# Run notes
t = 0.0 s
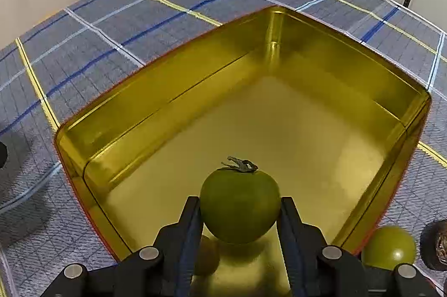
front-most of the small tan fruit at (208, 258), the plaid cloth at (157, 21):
small tan fruit
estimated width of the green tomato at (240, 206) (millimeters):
35
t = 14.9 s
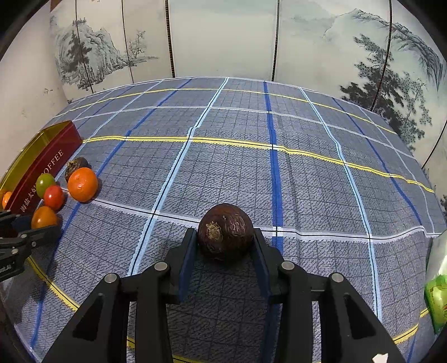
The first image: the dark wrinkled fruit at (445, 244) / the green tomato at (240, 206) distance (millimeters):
153
